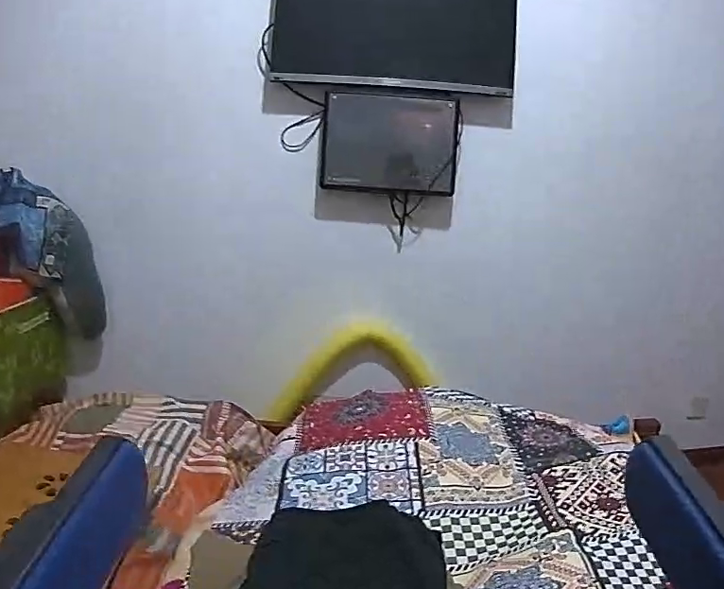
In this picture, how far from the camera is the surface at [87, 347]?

183.1 centimetres.

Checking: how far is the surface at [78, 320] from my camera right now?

172.7 centimetres.

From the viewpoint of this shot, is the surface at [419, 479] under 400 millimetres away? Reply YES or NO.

NO.

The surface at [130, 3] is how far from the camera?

162.2 centimetres.

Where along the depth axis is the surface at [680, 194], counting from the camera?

175.3 centimetres.

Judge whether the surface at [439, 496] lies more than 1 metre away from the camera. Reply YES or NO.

NO.

